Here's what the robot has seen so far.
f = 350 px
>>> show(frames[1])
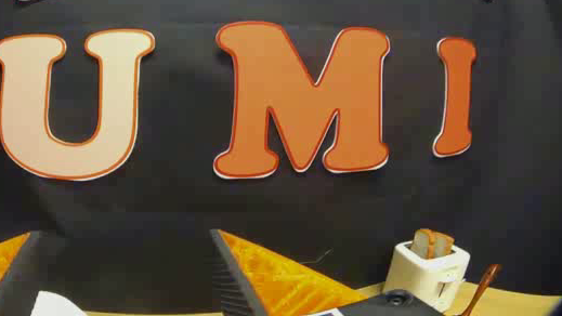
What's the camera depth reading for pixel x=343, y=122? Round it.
63 cm from the camera.
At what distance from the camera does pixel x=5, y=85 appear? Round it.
That's 48 cm.
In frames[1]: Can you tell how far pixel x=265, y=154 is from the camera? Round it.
It's about 60 cm away.
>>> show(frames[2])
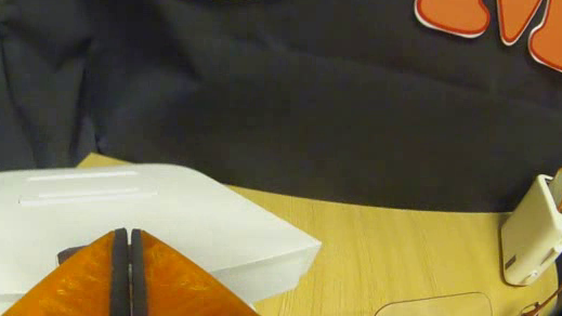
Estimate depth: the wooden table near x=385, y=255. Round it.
It's roughly 57 cm from the lens.
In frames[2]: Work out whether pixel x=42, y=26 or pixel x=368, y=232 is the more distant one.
The more distant is pixel x=368, y=232.
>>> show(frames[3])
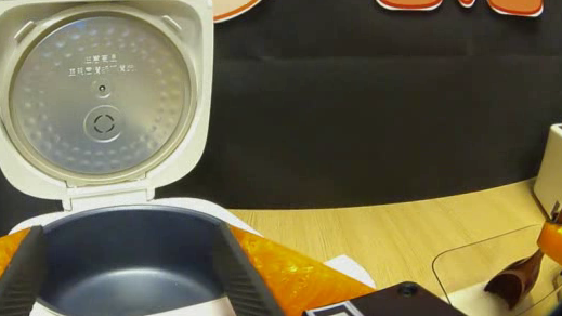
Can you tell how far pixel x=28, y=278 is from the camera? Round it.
Roughly 10 cm.
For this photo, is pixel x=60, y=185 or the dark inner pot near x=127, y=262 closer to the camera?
Pixel x=60, y=185, by the look of it.
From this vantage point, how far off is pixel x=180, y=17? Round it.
Maybe 30 cm.
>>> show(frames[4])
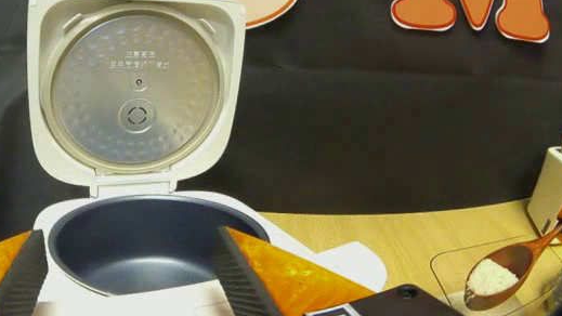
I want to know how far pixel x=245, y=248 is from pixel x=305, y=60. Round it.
I get 43 cm.
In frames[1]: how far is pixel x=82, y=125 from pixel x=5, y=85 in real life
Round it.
About 19 cm.
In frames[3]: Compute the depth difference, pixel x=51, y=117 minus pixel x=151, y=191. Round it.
-10 cm.
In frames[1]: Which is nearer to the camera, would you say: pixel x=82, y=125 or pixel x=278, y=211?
Going with pixel x=82, y=125.
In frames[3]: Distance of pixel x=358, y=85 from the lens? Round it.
That's 50 cm.
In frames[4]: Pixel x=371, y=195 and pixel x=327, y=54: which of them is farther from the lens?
The farther one is pixel x=371, y=195.
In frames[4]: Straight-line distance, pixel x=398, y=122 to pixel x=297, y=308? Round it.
My estimate is 50 cm.
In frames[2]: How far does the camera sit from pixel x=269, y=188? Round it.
Roughly 61 cm from the viewpoint.
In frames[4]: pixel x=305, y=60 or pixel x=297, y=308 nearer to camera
Pixel x=297, y=308 is closer.
